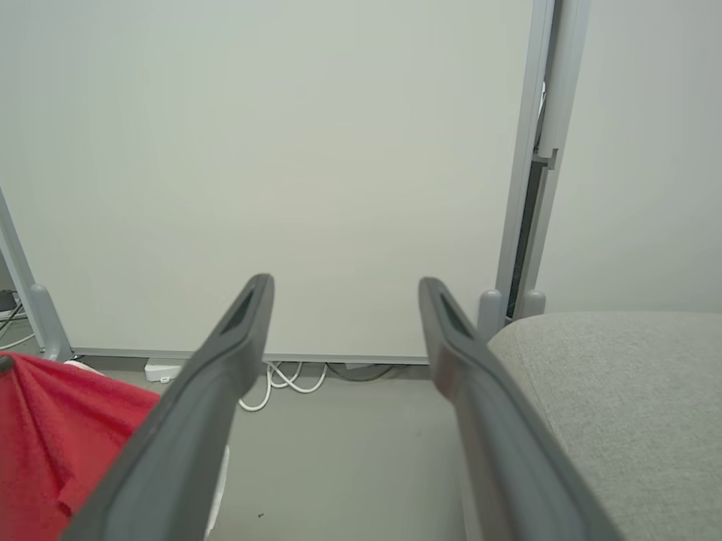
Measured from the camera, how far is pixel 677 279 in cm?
67.1

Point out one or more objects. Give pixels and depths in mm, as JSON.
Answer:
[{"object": "seat", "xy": [660, 406], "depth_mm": 282}, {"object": "lifted garment", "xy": [37, 427], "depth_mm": 240}]

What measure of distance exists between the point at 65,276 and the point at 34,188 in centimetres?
18.9

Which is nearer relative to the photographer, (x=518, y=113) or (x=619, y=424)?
(x=619, y=424)

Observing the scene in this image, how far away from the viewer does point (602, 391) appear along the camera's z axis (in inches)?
12.21

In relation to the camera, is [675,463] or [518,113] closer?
[675,463]

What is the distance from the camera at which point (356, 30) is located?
1.761 feet

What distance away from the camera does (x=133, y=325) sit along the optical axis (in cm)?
79.0

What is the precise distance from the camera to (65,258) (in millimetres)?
728

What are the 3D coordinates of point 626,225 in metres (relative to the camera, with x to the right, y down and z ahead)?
(0.456, -0.078, 0.637)

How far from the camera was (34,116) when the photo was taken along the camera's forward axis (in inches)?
23.97

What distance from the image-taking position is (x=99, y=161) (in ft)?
2.094

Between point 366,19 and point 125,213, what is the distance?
544mm

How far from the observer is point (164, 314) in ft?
2.535

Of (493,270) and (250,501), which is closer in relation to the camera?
(250,501)

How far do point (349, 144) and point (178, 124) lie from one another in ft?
0.952

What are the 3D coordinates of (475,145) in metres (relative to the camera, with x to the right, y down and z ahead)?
(0.184, -0.202, 0.598)
